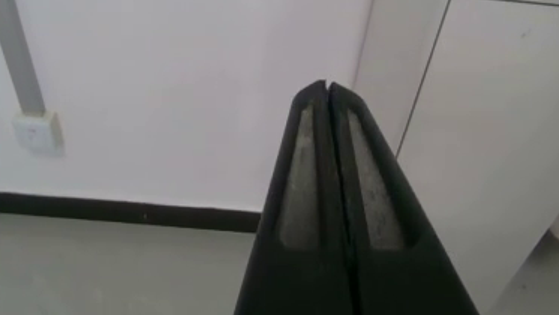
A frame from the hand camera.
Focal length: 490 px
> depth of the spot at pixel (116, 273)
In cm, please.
93 cm
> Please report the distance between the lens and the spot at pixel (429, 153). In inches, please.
20 in
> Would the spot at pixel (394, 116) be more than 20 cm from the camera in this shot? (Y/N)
Y
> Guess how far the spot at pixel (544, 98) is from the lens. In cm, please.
47 cm
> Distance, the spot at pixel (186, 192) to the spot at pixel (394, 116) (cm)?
54 cm
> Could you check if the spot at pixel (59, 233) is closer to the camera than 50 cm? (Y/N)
N
